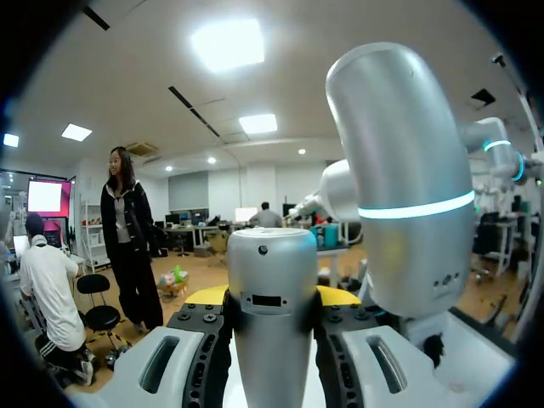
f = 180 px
The depth of the spot at pixel (235, 158) exceeds that of the spot at pixel (144, 126) by 7.6 ft.
The spot at pixel (194, 225) sits 15.3 ft from the camera.
The spot at pixel (145, 182) has a depth from the camera of 14.1 ft.
The range from the camera to the spot at pixel (250, 167) is 15.7 ft.
Looking through the camera, the spot at pixel (405, 93) is about 0.2 ft away.
The spot at pixel (317, 144) sits 12.8 ft from the camera.
